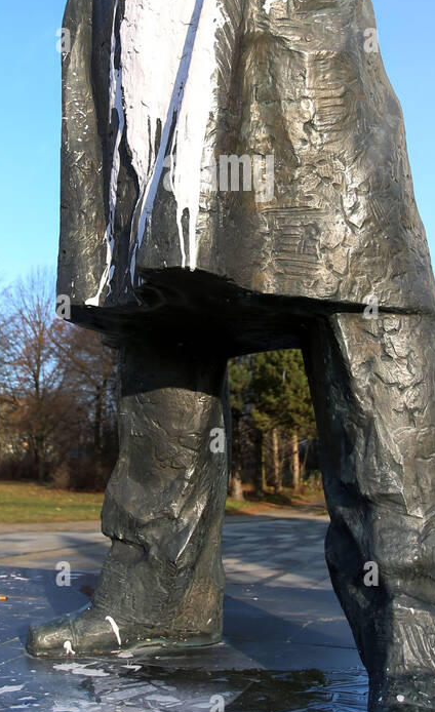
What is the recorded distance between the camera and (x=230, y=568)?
652 centimetres

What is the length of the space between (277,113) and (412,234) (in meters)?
0.43

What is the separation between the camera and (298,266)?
1.89 meters

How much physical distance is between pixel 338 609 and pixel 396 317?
6.32ft

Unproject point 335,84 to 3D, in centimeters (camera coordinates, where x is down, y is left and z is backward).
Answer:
(-61, -27, -194)

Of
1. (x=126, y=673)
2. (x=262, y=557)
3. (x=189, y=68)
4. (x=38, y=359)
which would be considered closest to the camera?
(x=189, y=68)

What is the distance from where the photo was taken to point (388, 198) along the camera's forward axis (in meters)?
1.99

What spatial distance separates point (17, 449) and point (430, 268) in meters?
41.2

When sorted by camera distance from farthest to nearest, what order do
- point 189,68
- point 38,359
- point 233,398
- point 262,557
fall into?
point 38,359
point 233,398
point 262,557
point 189,68

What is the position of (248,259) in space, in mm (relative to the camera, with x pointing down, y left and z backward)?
(-208, -67, -1886)

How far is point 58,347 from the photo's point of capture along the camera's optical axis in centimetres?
3361

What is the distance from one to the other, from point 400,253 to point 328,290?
211mm

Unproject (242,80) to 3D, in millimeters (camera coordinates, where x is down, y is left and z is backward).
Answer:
(-616, -57, -1924)

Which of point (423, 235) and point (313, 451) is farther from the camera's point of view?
point (313, 451)

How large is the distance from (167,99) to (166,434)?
97 centimetres

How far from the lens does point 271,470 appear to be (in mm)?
31787

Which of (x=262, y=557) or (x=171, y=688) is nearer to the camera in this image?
(x=171, y=688)

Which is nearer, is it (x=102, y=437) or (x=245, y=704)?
(x=245, y=704)

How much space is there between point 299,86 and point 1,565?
168 inches

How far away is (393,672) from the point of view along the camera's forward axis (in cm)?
182

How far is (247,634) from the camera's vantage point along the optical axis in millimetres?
2936

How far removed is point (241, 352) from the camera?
2.60 meters

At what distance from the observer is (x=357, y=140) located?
196cm
